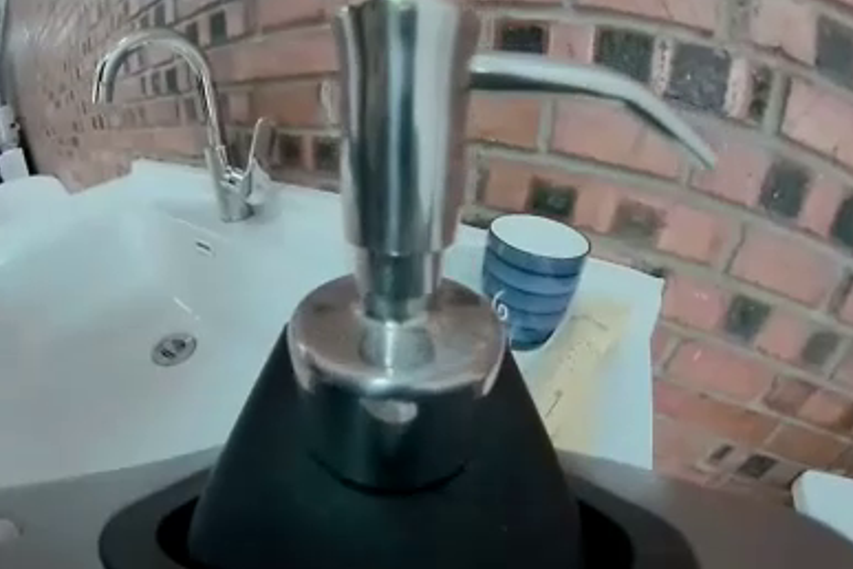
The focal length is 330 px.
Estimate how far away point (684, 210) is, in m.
0.230
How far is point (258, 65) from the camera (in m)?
0.390
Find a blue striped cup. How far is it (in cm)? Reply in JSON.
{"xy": [521, 263], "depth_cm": 23.2}
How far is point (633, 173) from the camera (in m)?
0.243
